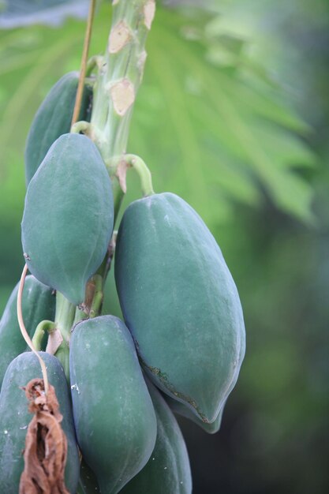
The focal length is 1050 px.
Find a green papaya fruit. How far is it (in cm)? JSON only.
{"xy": [179, 303], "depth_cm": 87.4}
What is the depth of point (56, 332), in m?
0.927
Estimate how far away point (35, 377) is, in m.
0.860
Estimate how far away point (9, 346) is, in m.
0.949
